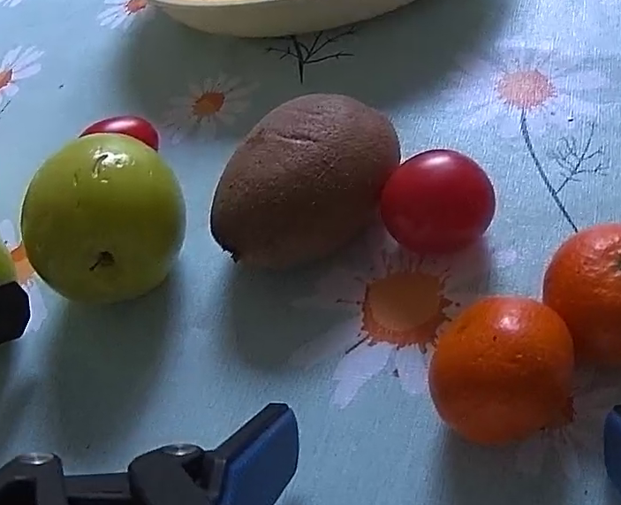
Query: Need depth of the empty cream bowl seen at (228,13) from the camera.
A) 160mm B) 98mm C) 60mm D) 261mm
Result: D) 261mm
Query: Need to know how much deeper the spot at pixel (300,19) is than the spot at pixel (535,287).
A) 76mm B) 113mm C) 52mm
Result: A) 76mm
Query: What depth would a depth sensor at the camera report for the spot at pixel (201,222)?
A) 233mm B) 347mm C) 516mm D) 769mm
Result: A) 233mm
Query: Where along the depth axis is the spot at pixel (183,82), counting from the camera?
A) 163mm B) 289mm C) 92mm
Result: B) 289mm
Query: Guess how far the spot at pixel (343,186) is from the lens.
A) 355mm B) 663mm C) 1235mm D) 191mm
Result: D) 191mm
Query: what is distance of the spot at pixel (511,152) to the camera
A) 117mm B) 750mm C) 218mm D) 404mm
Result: C) 218mm
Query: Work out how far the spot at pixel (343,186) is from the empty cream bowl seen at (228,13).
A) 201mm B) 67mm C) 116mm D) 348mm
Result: C) 116mm
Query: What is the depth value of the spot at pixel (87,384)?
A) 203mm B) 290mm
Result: A) 203mm
